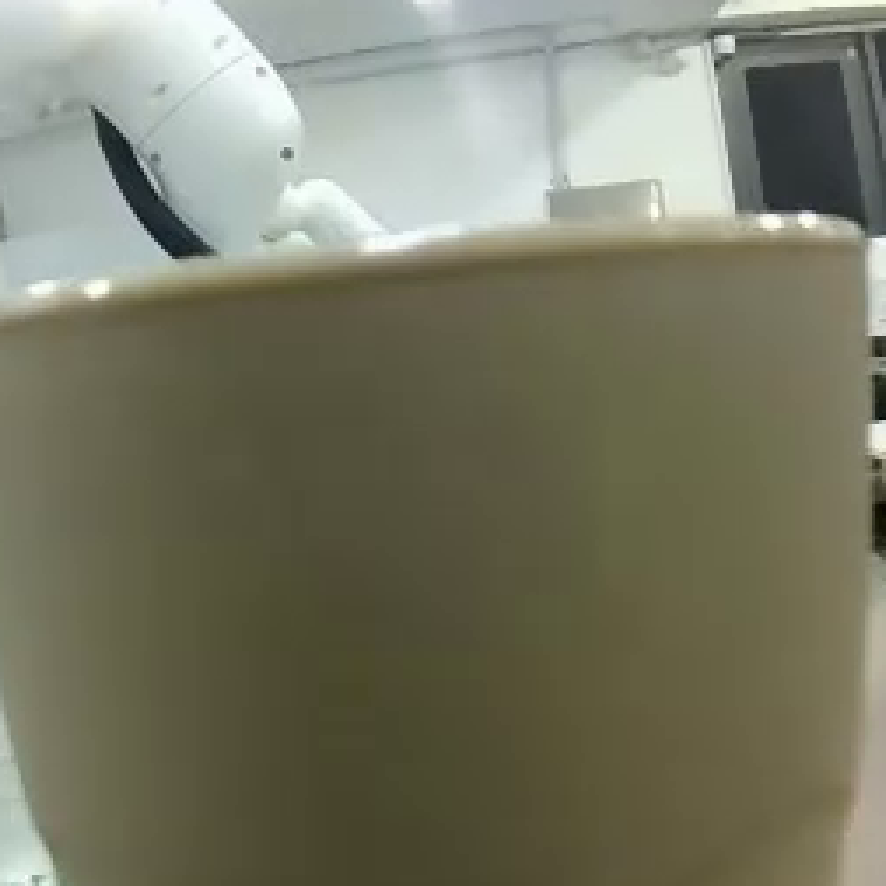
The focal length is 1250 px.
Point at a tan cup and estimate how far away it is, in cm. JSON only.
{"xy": [425, 579], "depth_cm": 6.6}
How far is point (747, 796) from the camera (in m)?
0.075
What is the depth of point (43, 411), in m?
0.071
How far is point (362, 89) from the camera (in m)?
5.760
